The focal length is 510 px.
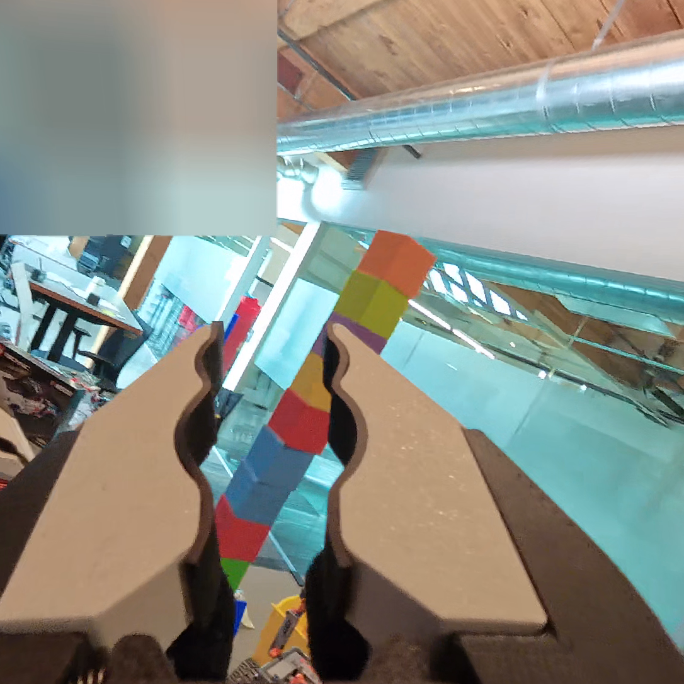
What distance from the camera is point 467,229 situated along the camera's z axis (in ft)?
11.173

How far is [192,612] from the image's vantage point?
6.9cm

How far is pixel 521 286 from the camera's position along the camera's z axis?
3.322 meters

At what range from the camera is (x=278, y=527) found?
3.890 m

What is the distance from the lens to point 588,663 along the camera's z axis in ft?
0.199

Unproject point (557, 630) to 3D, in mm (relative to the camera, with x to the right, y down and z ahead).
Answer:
(26, 36, 64)

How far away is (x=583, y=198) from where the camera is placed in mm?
2874

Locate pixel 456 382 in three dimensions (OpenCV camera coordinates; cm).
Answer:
(63.1, 25.4, 303.7)

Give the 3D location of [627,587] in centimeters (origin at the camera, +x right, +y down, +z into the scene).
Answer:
(3.7, 3.3, 7.1)

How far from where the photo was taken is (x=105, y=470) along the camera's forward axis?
0.255ft

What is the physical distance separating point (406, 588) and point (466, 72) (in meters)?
4.043

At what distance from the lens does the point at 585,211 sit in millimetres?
2828

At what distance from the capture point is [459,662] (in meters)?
0.062
